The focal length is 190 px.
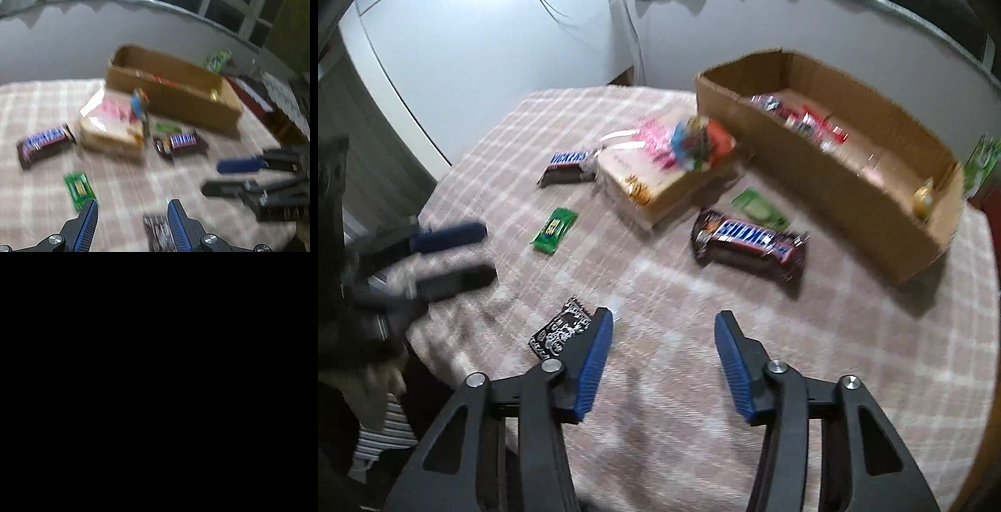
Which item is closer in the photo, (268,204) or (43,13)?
(268,204)

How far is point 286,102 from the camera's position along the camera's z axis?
3.407 ft

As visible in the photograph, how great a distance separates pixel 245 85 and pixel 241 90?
15.5 centimetres

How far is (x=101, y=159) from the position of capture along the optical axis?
21.5 cm

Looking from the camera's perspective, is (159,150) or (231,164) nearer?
(231,164)

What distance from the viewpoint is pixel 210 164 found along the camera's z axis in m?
0.272

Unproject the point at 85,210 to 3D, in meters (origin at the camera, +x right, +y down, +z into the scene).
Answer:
(-0.039, 0.048, 0.092)

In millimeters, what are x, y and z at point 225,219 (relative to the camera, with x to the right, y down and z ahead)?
(93, 114, 200)

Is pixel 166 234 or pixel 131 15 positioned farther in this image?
pixel 131 15

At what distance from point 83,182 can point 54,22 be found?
64.9 cm

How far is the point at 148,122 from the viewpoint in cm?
30.1

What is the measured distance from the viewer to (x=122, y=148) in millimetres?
212

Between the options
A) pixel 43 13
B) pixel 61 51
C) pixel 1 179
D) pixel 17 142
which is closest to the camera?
pixel 1 179

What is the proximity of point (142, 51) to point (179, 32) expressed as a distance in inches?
19.87

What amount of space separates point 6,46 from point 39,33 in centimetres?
14.1

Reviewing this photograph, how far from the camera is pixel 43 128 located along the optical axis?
0.221 m

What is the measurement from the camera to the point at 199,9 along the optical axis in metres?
1.532

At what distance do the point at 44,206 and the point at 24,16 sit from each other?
0.682 m

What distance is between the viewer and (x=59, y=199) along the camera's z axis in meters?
0.156

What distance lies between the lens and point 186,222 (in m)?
0.084

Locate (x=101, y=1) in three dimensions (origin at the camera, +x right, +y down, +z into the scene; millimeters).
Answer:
(-182, -487, 571)

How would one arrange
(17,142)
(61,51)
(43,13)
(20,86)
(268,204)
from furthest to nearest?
(61,51) → (43,13) → (20,86) → (17,142) → (268,204)

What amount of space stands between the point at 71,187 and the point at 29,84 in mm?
243
